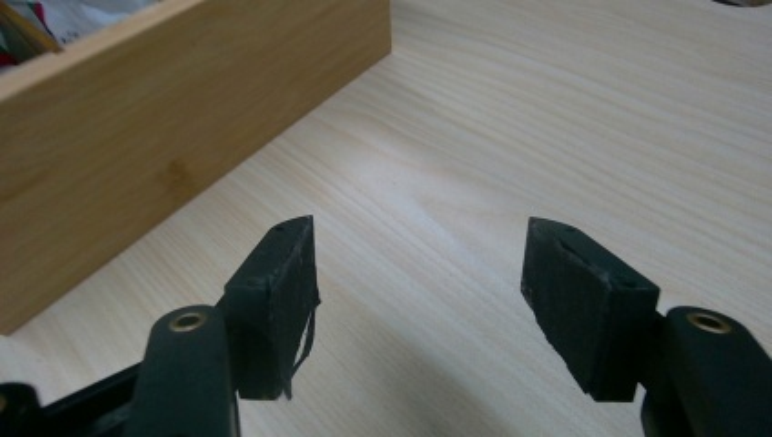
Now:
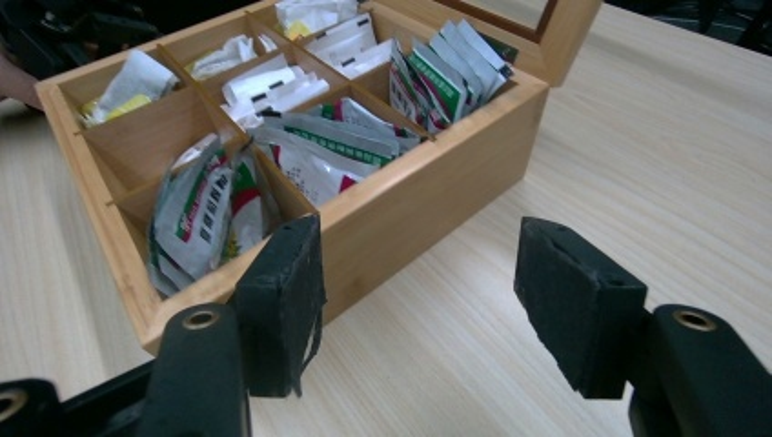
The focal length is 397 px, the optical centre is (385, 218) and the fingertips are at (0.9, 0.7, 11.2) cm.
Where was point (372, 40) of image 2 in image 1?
out of view
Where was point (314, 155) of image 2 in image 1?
[84, 5]
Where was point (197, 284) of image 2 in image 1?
out of view
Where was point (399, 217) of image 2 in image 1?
[208, 73]
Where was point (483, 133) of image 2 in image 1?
out of view
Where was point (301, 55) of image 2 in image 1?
out of view
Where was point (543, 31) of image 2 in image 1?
out of view
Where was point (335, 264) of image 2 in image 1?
[123, 133]
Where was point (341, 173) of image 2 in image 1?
[114, 18]
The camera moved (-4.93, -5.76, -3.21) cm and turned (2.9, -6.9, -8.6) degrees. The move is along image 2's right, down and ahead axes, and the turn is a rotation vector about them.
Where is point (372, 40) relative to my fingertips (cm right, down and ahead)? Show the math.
In image 1: out of view, so can't triangulate
Estimated depth ≈ 29.6 cm
Right of the camera = (x - centre x) · depth / focal length = (372 - 385) · 29.6 / 397 = -1.0 cm
Down from the camera = (y - centre y) · depth / focal length = (40 - 218) · 29.6 / 397 = -13.3 cm
Offset = (right, down, depth) - fingertips = (-1.0, -13.3, 29.6) - (0.9, 0.7, 11.2) = (-1.9, -14.0, 18.4) cm
Between the fingers? no
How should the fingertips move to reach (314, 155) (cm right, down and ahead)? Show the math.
In image 1: (84, 5)
Lens distortion: small
With the camera's turn undone = (84, 5) rotated by (-2.9, 6.9, 8.6) degrees = (189, 10)
Disparity in y = 10 - 155 = -145 px
Pixels from centre = 10 - 218 = -208 px
Depth = (focal length · move down - pixels from centre · move ahead) / disparity = (397 · (-5.76) - (-208) · (-3.21)) / (-145) = (-2286.72 - 667.68) / (-145) = -2954.4 / (-145) = 20.4 cm
Right of the camera = (x - centre x) · depth / focal length = (314 - 385) · 20.4 / 397 = -3.6 cm
Down from the camera = (y - centre y) · depth / focal length = (155 - 218) · 20.4 / 397 = -3.2 cm
Offset = (right, down, depth) - fingertips = (-3.6, -3.2, 20.4) - (0.9, 0.7, 11.2) = (-4.5, -3.9, 9.2) cm
Between the fingers? no
